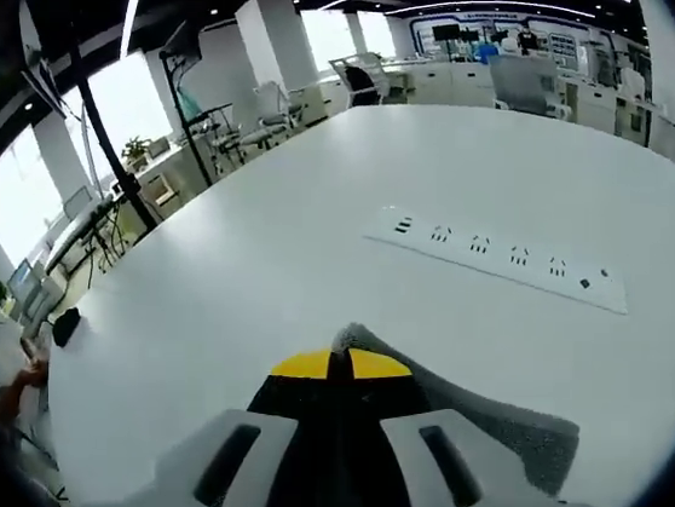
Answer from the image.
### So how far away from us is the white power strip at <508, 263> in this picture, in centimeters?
Roughly 19.7 centimeters

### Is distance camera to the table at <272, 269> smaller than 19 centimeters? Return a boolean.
False

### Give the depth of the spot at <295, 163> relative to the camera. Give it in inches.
Roughly 19.8 inches

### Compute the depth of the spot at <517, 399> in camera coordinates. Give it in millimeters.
Roughly 116 millimeters

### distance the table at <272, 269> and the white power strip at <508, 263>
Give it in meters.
Roughly 0.239 meters

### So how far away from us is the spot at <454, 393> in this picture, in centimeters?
Roughly 13.6 centimeters

